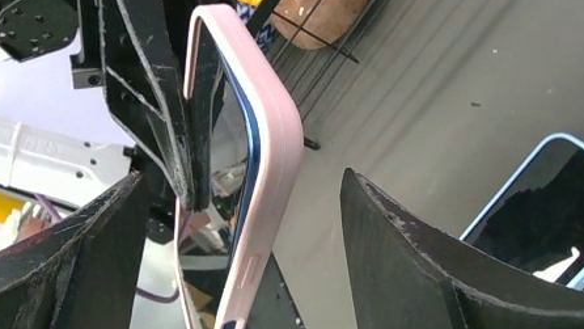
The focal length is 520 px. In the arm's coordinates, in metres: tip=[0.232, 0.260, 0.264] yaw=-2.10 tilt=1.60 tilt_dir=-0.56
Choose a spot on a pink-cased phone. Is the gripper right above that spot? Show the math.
Pink-cased phone: pixel (276, 113)
Going straight down, the gripper lands at: (245, 184)
Error right in the picture: about 0.027 m
Error up in the picture: about 0.001 m
Picture right, in the arm's axes = (cos(yaw), sin(yaw)) = (cos(-2.10), sin(-2.10)) = (-0.505, -0.863)
Picture up, in the arm's axes = (-sin(yaw), cos(yaw)) = (0.863, -0.505)
Move = error right * picture right + error up * picture up = 0.027 * (-0.505, -0.863) + 0.001 * (0.863, -0.505) = (-0.013, -0.024) m
Goal = tip + move = (0.232, 0.260) + (-0.013, -0.024) = (0.219, 0.236) m
Length of the move = sqrt((-0.013)^2 + (-0.024)^2) = 0.027 m
Lined up (within 0.02 m)? 0.027 >= 0.02, so no
